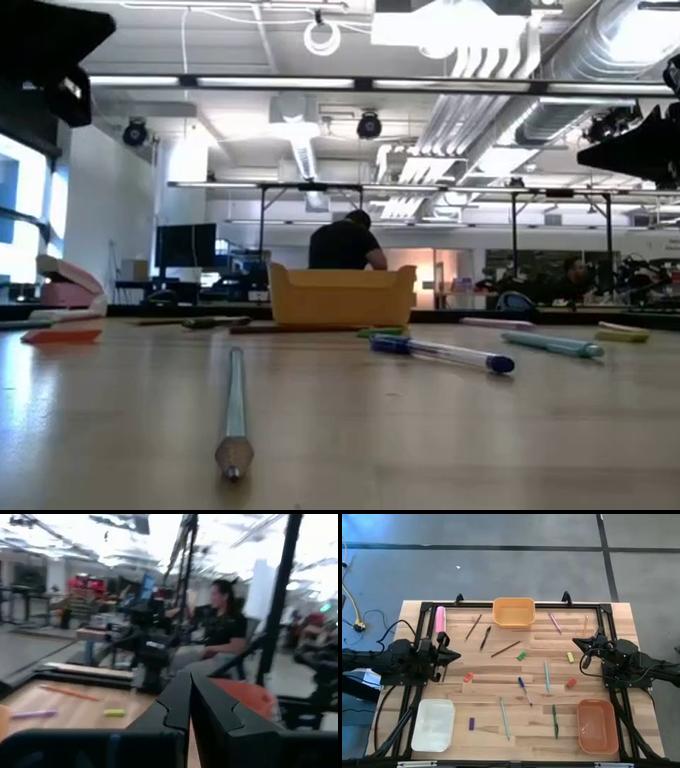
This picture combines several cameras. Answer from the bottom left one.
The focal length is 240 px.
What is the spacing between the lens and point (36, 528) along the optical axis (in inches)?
184.26

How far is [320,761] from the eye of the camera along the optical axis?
0.036 metres

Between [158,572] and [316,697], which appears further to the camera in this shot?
[158,572]

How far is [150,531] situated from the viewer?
182.14 inches

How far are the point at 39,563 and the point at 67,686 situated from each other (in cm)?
505.1

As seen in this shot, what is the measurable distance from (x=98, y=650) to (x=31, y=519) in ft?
13.808

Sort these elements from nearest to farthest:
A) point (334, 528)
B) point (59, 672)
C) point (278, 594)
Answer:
point (278, 594), point (59, 672), point (334, 528)

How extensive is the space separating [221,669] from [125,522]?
15.556ft

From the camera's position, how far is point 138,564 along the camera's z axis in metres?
4.914

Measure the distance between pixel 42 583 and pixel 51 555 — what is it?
1.957 ft

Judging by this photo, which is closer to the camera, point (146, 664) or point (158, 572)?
point (146, 664)

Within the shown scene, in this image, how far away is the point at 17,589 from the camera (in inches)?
192.54

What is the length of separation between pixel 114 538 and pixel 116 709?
484.7 cm

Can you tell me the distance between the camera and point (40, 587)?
493.2 cm

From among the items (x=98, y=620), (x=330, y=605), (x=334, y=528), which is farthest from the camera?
(x=330, y=605)

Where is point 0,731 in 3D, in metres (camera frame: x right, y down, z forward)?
(-0.292, 0.157, 0.409)

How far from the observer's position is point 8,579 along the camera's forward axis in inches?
190.51

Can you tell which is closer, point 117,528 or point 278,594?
point 278,594

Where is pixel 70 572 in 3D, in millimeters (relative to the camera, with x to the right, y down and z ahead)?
(-2021, -1420, 4904)

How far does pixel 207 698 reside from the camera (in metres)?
0.077

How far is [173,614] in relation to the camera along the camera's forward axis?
657 millimetres

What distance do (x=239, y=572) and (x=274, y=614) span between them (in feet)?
13.917

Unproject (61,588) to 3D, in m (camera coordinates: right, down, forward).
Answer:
(-2.242, -1.100, 4.959)
